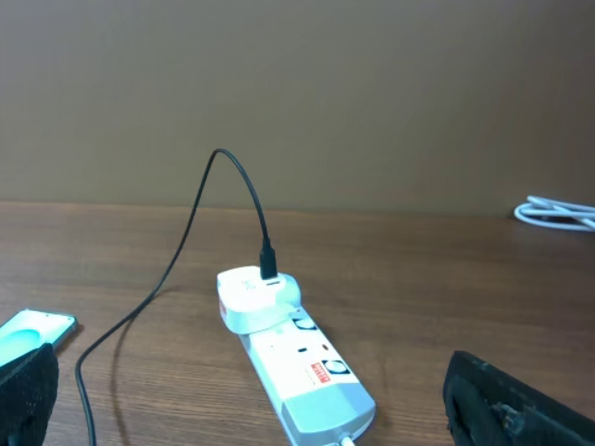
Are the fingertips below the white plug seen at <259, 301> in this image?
Yes
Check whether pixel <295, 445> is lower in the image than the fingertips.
Yes
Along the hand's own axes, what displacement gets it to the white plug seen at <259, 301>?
Right 0.005 m / down 0.131 m / forward 0.210 m
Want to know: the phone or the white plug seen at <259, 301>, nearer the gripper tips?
The white plug
